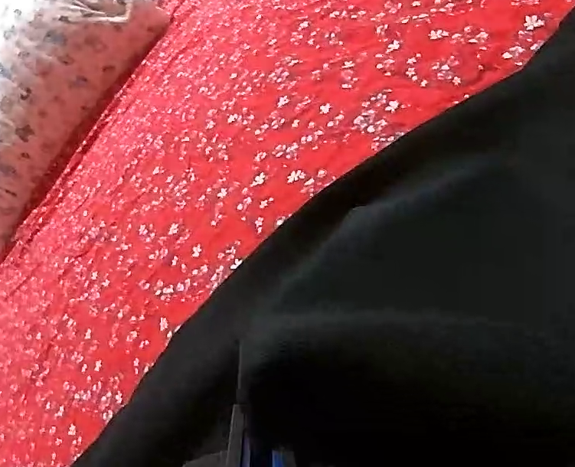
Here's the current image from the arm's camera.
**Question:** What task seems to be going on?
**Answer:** Possibly handling or spreading dark cloth

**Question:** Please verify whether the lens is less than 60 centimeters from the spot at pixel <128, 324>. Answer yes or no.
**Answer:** Yes.

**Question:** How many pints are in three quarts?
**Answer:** Six pints

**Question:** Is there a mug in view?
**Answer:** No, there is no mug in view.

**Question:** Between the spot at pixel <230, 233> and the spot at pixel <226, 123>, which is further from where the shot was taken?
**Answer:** The spot at pixel <226, 123>.

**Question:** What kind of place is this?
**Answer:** It looks like a bed, seen from close up.

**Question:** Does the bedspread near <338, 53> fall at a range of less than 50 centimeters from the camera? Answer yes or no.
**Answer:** Yes.

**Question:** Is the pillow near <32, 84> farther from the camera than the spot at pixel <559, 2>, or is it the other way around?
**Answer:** The pillow near <32, 84>.

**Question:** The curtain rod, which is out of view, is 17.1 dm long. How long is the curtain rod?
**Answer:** The curtain rod is 17.1 dm long.

